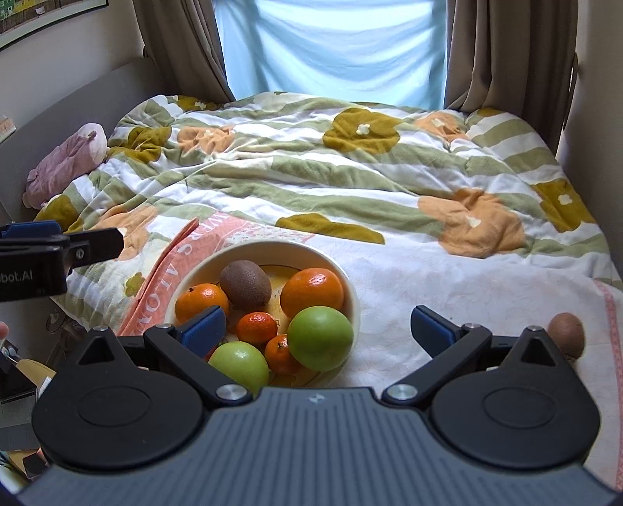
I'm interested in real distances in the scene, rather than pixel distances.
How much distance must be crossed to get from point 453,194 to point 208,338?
736 mm

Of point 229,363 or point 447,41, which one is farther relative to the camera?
point 447,41

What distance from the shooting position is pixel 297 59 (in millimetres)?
1284

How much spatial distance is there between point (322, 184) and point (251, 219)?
218 millimetres

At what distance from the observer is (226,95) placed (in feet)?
4.511

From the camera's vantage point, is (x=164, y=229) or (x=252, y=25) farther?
(x=252, y=25)

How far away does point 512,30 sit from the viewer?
0.687 meters

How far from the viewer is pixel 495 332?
26.1 centimetres

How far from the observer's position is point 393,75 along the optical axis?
4.044 ft

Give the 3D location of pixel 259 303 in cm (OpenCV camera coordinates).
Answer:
(-5.6, 6.4, 28.6)

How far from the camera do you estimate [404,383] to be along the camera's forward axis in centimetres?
6.1

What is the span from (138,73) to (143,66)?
0.230ft

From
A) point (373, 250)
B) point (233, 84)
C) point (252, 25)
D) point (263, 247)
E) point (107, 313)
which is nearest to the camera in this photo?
point (263, 247)

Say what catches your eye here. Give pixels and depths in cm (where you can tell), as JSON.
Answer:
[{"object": "pink-and-white cloth", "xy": [448, 296], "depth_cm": 30.2}, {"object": "flowered green-striped duvet", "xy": [312, 164], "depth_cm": 81.2}, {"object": "kiwi", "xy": [245, 284], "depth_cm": 28.9}, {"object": "pink plush toy", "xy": [66, 160]}, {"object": "cream bowl", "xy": [352, 290], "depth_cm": 28.1}]

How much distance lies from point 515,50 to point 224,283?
125.8cm

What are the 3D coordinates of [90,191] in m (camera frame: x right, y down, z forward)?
(-0.755, -0.163, 0.755)

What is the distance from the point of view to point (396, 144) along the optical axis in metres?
0.799

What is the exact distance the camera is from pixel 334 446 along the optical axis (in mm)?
42
